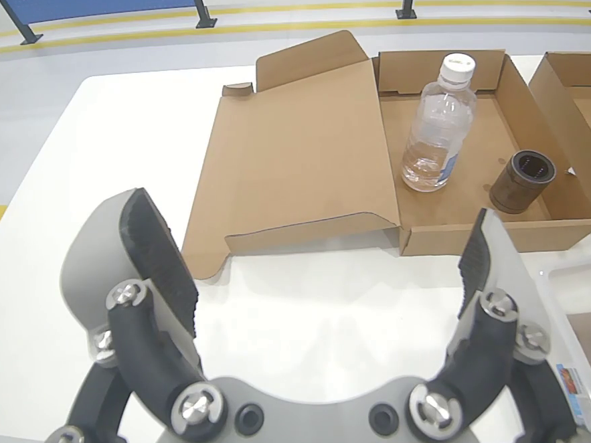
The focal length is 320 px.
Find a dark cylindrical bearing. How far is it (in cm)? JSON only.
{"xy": [529, 170], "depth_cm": 38.5}
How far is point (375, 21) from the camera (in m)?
2.211
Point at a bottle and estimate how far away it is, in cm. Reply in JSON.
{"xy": [446, 109], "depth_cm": 32.4}
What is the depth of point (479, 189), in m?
0.436
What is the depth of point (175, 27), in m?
2.301
